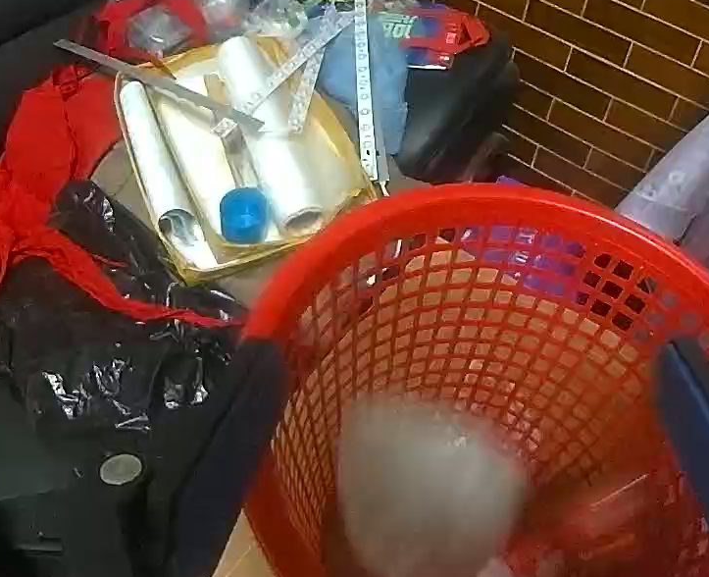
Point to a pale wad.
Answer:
(433, 487)

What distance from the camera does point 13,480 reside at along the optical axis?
47.9cm

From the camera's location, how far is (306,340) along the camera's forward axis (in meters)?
0.219

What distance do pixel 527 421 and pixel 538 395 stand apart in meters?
0.015

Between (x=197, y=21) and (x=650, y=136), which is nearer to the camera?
(x=197, y=21)

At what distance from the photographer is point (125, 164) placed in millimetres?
686

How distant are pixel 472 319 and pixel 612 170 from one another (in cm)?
83.4

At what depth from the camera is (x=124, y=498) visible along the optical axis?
0.076m

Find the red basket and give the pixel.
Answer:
(478, 204)

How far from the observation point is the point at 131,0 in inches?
28.64

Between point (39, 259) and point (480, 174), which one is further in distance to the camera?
point (480, 174)

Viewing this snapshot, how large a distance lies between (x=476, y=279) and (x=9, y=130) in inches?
29.27

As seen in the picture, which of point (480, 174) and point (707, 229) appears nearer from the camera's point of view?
point (707, 229)

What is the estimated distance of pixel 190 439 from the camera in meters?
0.089

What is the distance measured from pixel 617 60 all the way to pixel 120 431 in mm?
874

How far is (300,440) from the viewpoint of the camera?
232 millimetres

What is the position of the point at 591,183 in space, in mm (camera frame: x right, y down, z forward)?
(429, -185, 1022)

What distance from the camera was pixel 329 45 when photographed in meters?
0.839

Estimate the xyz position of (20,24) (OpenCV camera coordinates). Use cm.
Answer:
(-50.2, -34.3, 71.3)
